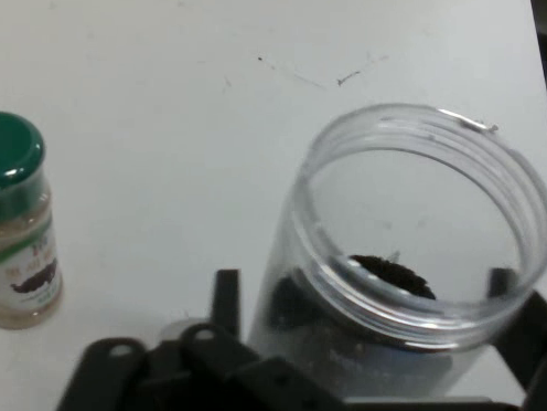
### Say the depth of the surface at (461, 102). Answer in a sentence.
In camera coordinates, the surface at (461, 102) has a depth of 45.6 cm.

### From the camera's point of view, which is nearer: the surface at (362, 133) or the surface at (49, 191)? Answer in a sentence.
Comparing how far the surface at (362, 133) and the surface at (49, 191) are from the camera, the nearer is the surface at (362, 133).

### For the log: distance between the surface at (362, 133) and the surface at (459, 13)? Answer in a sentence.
In the real scene, the surface at (362, 133) and the surface at (459, 13) are separated by 37.5 cm, point to point.

